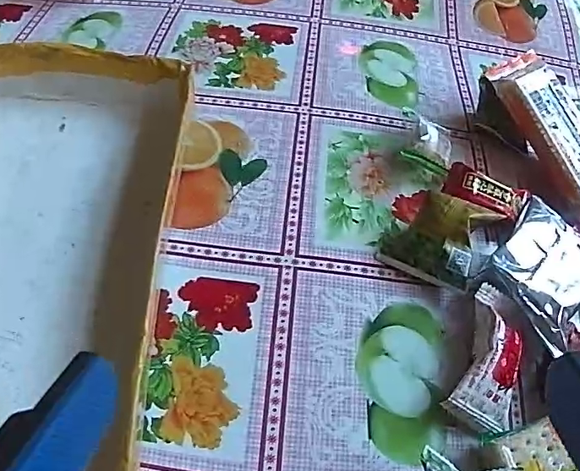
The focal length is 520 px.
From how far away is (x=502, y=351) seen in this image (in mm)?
235

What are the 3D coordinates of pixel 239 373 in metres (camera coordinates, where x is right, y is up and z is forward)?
(-0.025, -0.066, 0.244)

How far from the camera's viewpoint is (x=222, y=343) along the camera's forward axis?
0.252 m

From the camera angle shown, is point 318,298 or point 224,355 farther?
point 318,298

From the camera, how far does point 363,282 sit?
0.919 feet

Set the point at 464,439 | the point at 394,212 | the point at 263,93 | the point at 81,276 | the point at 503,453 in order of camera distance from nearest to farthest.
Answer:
the point at 503,453 < the point at 464,439 < the point at 81,276 < the point at 394,212 < the point at 263,93

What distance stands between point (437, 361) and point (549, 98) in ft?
0.679

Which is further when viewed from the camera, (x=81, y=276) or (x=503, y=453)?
(x=81, y=276)

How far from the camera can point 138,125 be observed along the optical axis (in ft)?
1.082

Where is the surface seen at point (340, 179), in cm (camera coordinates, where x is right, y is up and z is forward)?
(3.1, 3.5, 32.1)

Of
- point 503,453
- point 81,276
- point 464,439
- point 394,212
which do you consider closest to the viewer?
point 503,453

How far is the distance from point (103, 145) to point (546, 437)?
305 millimetres

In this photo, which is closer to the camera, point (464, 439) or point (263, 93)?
point (464, 439)

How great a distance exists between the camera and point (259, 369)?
0.246 m

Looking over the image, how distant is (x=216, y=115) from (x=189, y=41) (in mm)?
91

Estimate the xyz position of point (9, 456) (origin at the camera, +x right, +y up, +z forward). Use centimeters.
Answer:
(-4.7, -3.7, 7.3)

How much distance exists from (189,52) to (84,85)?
9.3 centimetres

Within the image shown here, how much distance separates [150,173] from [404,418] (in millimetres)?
201

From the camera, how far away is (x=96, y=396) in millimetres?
102

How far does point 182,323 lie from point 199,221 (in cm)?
6.4

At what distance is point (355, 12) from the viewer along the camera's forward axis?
1.429 ft

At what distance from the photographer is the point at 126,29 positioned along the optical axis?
394 mm

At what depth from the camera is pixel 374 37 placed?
418 millimetres
